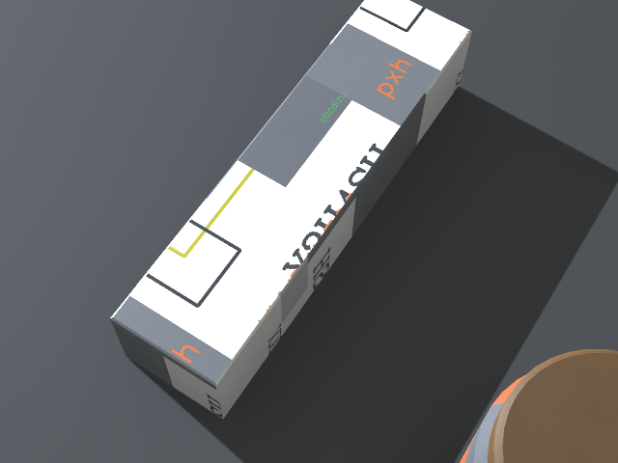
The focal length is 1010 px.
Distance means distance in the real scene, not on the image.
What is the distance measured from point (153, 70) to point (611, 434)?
0.897 ft

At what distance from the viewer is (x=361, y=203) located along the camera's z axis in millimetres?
407

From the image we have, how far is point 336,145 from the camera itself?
398 mm

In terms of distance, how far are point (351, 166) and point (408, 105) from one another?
38 mm

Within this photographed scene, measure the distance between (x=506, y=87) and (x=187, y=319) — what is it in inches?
7.59

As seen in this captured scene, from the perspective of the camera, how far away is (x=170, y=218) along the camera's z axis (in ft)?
1.402

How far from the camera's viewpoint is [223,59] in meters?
0.466

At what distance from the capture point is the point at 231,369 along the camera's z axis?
0.359 metres

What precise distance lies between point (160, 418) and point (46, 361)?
2.04 inches

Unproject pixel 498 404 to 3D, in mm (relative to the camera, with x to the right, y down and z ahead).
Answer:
(57, 52, 302)

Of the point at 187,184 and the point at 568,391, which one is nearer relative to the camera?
the point at 568,391

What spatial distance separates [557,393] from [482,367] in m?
0.113

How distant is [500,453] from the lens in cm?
27.7

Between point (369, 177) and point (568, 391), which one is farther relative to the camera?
point (369, 177)

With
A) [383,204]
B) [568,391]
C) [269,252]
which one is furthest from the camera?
[383,204]

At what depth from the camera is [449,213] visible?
1.410ft

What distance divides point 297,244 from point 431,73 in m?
0.096

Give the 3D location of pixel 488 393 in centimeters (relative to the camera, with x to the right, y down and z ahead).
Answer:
(7.0, 6.3, 39.3)

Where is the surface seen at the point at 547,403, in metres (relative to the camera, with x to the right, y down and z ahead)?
(0.067, 0.049, 0.283)

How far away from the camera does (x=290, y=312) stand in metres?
0.394

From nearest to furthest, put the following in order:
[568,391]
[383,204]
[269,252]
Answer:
[568,391] < [269,252] < [383,204]

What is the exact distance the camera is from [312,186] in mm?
389

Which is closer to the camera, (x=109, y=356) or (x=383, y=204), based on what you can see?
(x=109, y=356)
